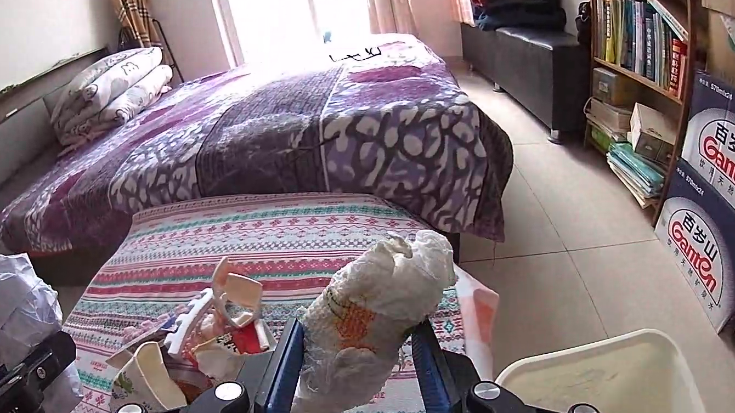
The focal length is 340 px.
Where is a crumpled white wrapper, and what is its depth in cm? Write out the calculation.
Location: (377, 315)
Endpoints: (320, 295), (400, 351)
Span in the image = sqrt((400 - 320)^2 + (351 - 295)^2) = 98 px
True span: about 3.4 cm
Distance from the camera = focal length * true span / span in the image = 340 * 3.4 / 98 = 11.8 cm
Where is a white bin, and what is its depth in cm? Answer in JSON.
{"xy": [618, 408], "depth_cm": 29.8}
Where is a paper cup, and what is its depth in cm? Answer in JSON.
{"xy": [149, 380], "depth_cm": 24.6}
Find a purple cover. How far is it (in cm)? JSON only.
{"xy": [278, 134], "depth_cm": 57.0}
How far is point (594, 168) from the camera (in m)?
0.931
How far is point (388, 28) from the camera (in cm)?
199.5
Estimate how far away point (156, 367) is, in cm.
25.7
